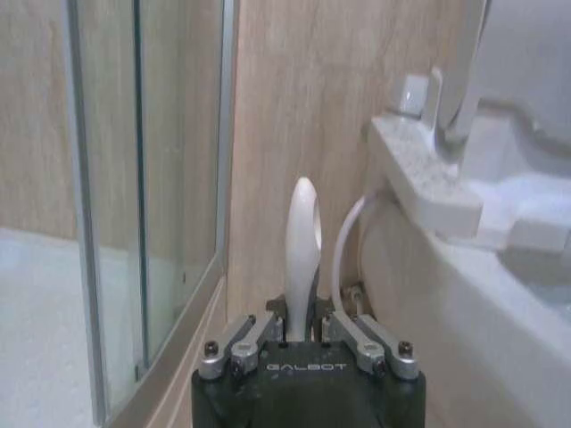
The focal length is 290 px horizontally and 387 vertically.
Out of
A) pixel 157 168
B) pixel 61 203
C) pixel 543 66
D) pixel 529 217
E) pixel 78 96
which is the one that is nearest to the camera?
pixel 78 96

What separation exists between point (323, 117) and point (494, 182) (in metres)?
0.38

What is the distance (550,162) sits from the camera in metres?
0.42

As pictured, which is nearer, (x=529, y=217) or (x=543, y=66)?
(x=543, y=66)

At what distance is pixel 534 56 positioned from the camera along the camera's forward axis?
1.120ft

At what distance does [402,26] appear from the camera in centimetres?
66.3

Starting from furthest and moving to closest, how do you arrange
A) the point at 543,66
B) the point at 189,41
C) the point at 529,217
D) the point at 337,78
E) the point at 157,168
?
the point at 337,78, the point at 189,41, the point at 157,168, the point at 529,217, the point at 543,66

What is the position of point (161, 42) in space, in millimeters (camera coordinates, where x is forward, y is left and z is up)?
(462, 200, 210)

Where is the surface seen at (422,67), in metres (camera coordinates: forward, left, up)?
(0.675, -0.321, 0.264)

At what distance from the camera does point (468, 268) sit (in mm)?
341

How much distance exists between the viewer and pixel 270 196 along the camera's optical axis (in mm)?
721

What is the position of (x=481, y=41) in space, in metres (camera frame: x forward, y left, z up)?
(0.344, -0.235, 0.158)

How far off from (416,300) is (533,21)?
0.968ft

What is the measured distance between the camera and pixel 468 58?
358 mm

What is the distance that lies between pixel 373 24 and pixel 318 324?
64.6 centimetres

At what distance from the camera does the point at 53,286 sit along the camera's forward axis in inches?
27.96

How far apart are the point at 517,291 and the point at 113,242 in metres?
0.50

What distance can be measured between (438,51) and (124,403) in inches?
32.20

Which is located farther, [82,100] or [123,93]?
[123,93]

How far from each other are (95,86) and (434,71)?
491mm

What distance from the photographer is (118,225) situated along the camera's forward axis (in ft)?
1.35

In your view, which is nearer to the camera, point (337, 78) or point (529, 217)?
point (529, 217)

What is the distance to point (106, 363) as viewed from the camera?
40.1 centimetres
